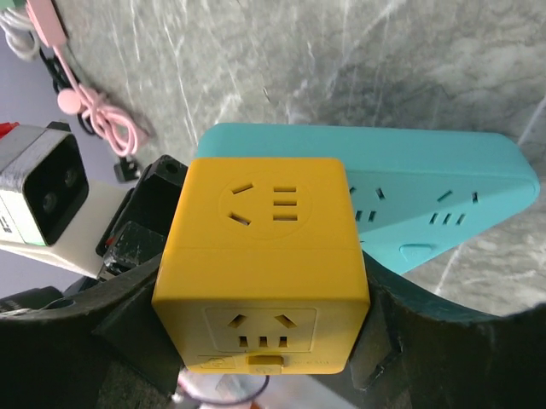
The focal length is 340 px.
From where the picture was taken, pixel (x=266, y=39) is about 0.232 m away.
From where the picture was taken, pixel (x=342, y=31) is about 0.190 m away.
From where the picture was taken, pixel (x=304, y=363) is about 0.115 m away.
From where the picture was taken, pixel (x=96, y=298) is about 0.080 m away.
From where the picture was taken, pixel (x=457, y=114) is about 0.171 m away.
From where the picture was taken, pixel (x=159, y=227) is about 0.185 m away.
